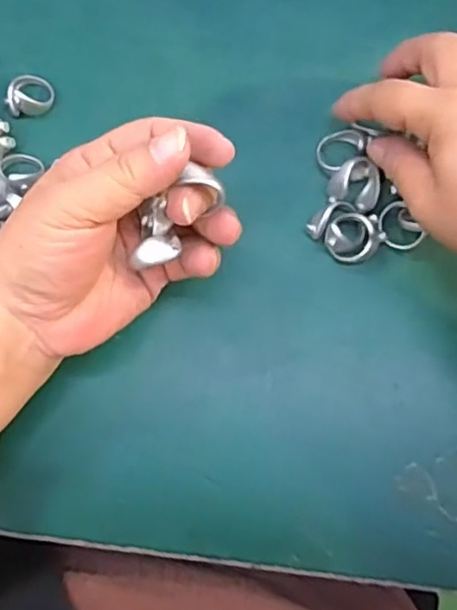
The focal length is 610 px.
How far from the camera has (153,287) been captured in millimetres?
278

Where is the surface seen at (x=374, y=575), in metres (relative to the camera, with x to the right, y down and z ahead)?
(0.061, 0.112, 0.296)

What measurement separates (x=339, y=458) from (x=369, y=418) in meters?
0.023

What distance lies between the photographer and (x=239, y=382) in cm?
30.4

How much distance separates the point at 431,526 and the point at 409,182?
15.1 cm

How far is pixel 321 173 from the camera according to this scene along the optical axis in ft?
1.060

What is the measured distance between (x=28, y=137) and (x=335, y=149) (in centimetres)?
16.9

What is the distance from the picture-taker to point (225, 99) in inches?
13.02

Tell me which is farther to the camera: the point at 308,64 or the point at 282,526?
the point at 308,64

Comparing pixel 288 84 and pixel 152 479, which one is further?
pixel 288 84

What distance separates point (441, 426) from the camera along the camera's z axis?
1.006 ft

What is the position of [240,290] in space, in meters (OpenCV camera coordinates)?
(0.005, -0.008, 0.310)

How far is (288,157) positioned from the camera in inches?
12.80

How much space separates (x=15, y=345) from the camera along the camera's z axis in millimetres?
244

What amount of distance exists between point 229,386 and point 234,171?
0.111m

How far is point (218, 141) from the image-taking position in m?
0.237

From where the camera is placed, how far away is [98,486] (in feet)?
0.969

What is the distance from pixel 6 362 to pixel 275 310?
0.130 metres

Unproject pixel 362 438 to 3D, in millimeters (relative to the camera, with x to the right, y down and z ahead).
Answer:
(60, 59, 305)

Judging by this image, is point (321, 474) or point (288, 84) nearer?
point (321, 474)

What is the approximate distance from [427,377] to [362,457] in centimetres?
4.9
